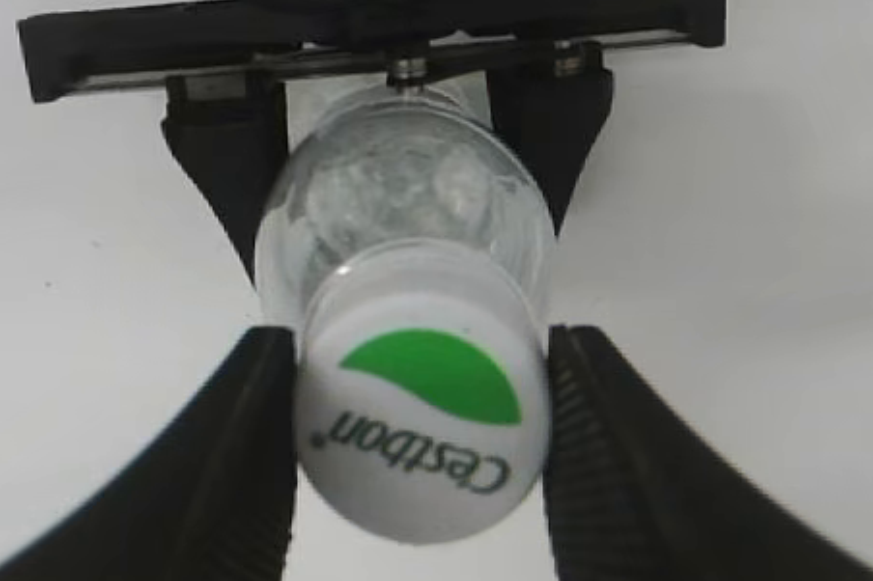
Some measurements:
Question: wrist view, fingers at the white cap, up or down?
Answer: up

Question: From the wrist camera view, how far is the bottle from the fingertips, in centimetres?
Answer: 2.1

